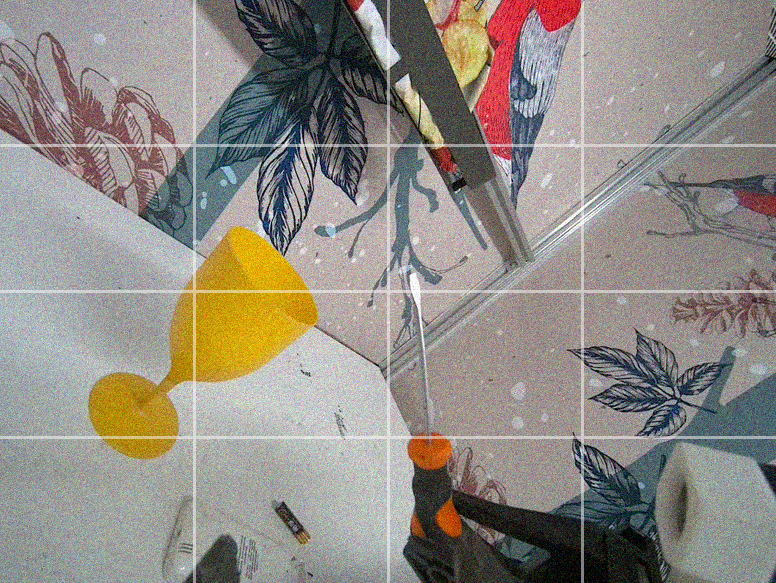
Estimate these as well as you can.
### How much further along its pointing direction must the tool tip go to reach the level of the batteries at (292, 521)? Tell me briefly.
Approx. 7.6 inches.

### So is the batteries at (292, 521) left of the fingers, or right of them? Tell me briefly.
left

